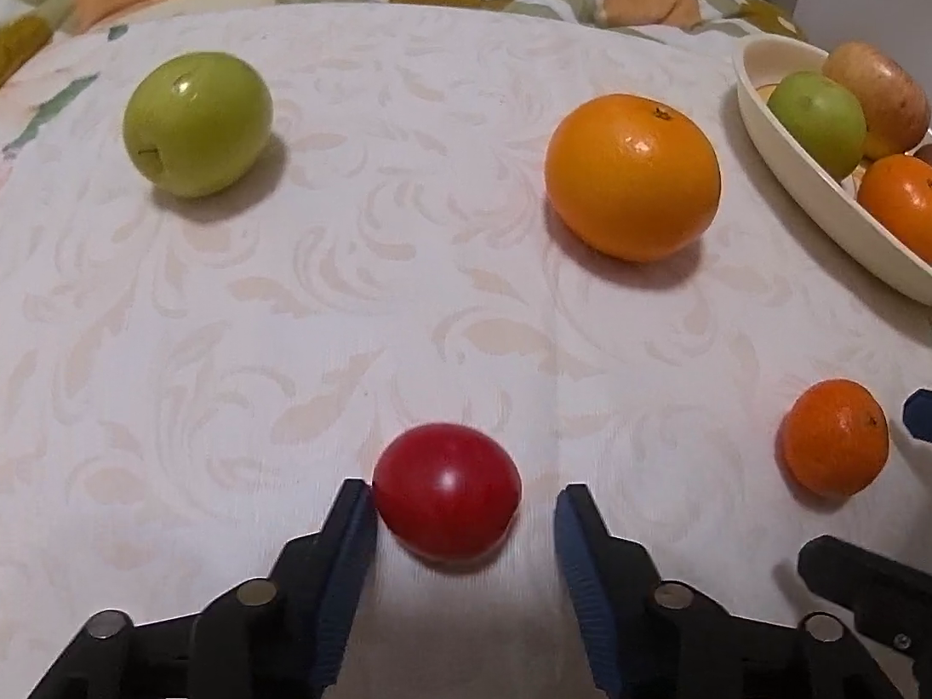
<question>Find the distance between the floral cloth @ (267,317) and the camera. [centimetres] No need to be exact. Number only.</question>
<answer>15</answer>
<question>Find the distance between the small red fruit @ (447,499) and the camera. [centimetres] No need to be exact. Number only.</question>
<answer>10</answer>
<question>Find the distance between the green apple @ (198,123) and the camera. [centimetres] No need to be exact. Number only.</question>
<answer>14</answer>
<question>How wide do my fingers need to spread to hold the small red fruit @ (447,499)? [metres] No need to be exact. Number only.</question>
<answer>0.03</answer>
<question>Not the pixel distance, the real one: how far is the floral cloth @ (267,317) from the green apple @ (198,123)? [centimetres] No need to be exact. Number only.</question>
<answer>7</answer>
